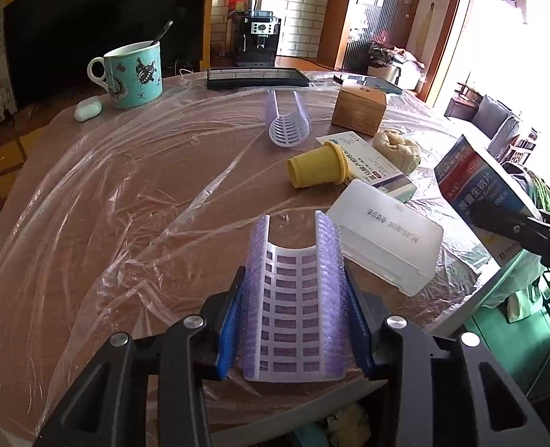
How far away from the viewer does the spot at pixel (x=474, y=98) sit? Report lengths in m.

roughly 1.943 m

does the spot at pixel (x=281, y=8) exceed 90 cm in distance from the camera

yes

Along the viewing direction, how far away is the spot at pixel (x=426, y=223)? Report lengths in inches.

roughly 6.2 in

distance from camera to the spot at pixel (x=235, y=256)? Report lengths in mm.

roughly 158 mm

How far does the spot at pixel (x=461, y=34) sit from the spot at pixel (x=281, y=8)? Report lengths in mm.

roughly 1250 mm

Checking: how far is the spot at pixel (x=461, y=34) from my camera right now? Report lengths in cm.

roughly 98.3 cm

